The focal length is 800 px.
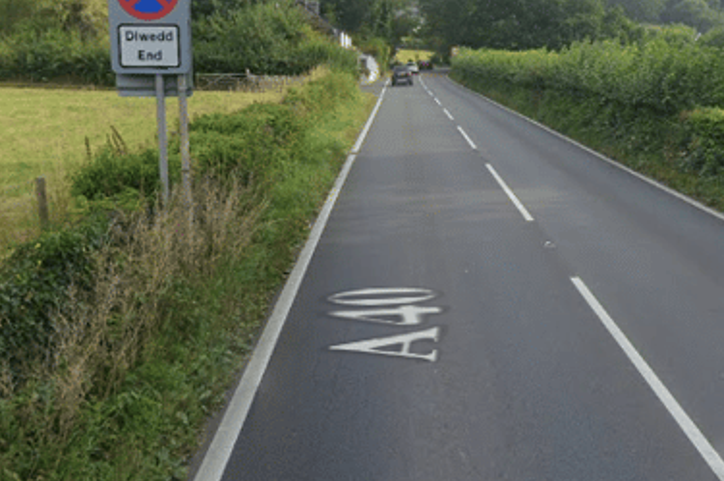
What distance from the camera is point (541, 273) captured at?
9103mm

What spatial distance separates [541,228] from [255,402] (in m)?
6.76

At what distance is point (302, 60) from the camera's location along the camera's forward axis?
168ft

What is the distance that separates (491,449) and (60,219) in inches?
199

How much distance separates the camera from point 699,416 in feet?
17.2

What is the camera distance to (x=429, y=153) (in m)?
20.9

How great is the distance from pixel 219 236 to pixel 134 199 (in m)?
0.90

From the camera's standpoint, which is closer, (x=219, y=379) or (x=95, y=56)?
(x=219, y=379)

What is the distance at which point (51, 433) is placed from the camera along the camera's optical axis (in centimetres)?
458

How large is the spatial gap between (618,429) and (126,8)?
5667 millimetres

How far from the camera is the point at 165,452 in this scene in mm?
4910

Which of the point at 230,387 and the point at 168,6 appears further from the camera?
the point at 168,6

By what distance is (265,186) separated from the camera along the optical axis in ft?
40.4

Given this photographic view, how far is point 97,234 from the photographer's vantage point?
6801 millimetres

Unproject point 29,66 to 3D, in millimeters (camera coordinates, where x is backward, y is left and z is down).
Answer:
(-54033, 21666, -11504)

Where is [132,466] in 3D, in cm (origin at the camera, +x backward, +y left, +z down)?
(-461, 125, 124)

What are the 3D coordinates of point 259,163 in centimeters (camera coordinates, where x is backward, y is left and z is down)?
(-1260, 157, -122)

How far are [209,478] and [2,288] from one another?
1.93 m

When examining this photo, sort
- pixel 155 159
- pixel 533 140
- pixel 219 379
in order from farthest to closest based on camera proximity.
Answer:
pixel 533 140, pixel 155 159, pixel 219 379

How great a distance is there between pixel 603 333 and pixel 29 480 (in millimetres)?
4720

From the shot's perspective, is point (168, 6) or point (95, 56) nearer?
point (168, 6)

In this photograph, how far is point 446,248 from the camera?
10.5m

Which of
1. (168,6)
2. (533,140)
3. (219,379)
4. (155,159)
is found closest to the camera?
(219,379)
